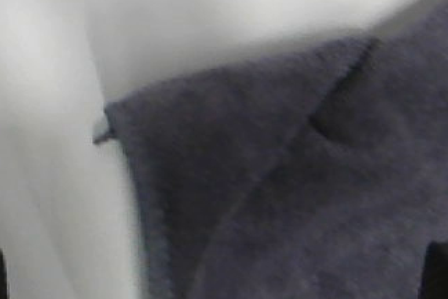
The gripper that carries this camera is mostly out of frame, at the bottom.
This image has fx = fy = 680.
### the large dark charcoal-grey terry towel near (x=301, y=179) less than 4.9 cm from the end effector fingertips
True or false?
false

